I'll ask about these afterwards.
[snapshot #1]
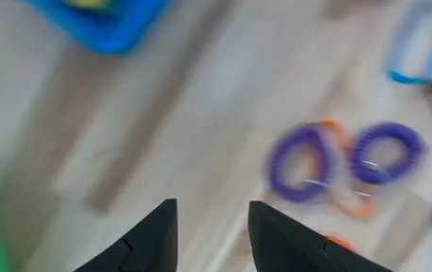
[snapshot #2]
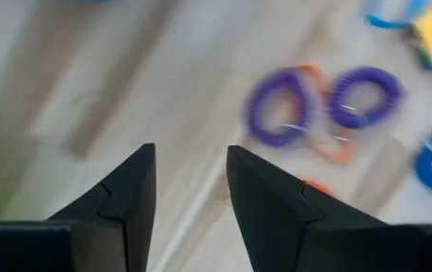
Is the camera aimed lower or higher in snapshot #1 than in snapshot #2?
higher

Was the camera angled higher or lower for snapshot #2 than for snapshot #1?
lower

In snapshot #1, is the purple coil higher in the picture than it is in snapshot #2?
no

